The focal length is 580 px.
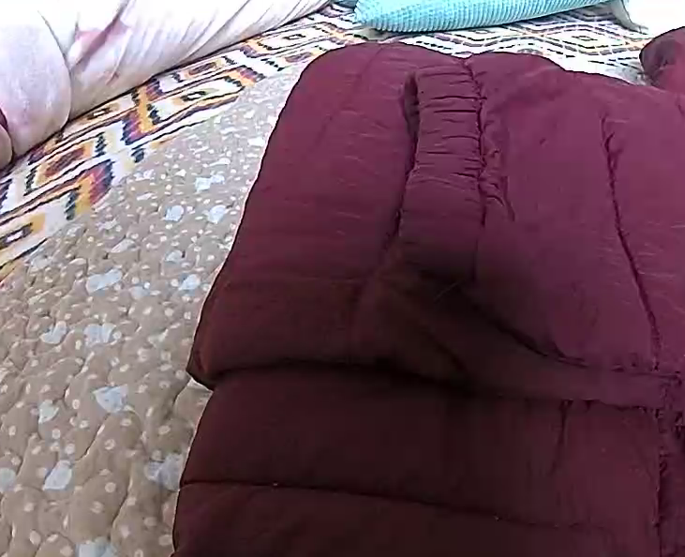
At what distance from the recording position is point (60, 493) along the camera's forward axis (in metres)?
0.144

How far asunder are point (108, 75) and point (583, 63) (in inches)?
17.78

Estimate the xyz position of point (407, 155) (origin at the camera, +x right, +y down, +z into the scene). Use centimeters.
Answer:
(1.8, -3.7, 16.7)

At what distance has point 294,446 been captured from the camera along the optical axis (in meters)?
0.113

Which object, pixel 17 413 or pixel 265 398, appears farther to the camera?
pixel 17 413

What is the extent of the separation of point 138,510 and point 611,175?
0.155 m

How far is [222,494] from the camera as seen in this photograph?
108 millimetres

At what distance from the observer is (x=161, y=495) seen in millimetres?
139

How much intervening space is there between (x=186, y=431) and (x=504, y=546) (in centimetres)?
9.9

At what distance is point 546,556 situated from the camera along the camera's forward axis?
0.089 metres

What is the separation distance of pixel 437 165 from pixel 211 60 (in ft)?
1.976

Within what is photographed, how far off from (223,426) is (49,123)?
496 mm

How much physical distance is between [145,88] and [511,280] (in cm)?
59.0

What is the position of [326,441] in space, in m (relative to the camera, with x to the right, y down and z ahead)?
(-0.003, 0.033, 0.113)

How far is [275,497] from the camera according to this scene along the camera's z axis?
105 millimetres

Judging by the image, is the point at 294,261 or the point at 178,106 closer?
the point at 294,261

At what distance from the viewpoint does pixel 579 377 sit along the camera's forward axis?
0.365 ft

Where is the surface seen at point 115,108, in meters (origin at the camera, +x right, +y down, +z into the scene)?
(-0.236, -0.187, 0.555)

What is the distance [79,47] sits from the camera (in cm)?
48.5

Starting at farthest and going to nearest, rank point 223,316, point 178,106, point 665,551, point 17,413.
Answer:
point 178,106
point 17,413
point 223,316
point 665,551

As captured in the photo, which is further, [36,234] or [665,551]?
[36,234]

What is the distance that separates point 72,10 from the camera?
0.466m

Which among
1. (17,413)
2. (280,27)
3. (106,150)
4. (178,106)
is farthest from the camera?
(280,27)
